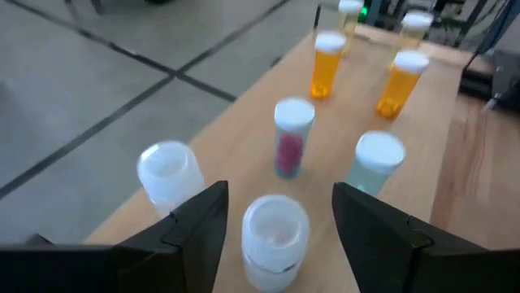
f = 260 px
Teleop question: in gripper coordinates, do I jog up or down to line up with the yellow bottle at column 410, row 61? up
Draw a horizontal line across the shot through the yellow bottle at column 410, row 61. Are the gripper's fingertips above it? no
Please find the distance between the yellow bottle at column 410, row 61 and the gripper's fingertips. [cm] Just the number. 17.9
